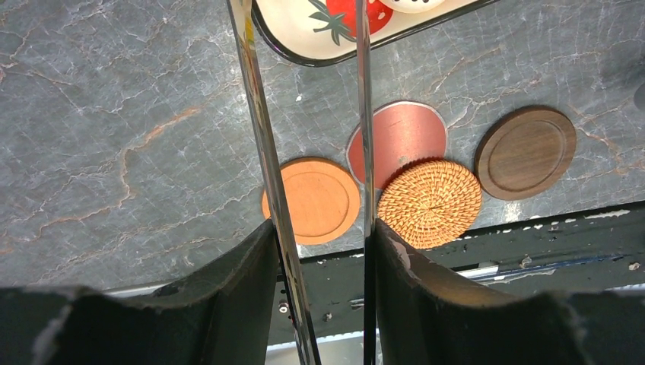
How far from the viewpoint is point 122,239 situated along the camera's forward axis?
31.1 centimetres

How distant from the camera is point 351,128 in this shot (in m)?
0.274

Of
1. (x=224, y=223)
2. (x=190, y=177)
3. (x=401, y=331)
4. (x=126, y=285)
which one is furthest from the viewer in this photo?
(x=126, y=285)

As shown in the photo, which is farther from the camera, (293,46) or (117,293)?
(117,293)

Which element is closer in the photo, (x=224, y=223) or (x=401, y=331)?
(x=401, y=331)

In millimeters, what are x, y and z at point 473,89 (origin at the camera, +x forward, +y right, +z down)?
(265, 118, -76)

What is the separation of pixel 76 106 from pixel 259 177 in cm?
14.9

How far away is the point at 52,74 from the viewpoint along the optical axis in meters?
0.238

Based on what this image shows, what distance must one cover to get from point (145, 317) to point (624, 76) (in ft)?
1.202

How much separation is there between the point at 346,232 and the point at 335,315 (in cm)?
11.4

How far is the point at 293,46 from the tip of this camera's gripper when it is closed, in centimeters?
14.0

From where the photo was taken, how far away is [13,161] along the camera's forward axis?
0.875 ft

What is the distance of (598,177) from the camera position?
1.035 ft

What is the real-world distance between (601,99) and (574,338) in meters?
0.335

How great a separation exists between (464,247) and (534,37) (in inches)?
8.02

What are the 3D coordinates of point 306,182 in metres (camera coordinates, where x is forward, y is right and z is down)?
(0.289, -0.018, 0.000)

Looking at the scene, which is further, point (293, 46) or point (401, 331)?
point (293, 46)

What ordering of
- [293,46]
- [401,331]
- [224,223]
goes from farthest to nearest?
1. [224,223]
2. [293,46]
3. [401,331]

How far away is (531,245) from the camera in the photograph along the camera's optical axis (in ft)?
1.148

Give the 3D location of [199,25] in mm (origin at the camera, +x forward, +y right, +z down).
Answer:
(230, -90, -111)

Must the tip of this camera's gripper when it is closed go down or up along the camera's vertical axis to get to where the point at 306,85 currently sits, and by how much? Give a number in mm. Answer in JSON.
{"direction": "up", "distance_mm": 94}

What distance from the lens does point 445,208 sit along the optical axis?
312 mm

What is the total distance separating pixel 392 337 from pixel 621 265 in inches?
16.65

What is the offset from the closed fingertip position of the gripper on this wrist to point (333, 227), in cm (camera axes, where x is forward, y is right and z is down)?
(16.4, 0.7, 2.4)

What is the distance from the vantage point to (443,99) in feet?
0.878

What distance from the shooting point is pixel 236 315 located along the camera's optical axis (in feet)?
0.246

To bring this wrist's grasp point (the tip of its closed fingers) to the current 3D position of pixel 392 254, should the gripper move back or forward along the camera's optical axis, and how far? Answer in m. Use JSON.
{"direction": "back", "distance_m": 0.051}
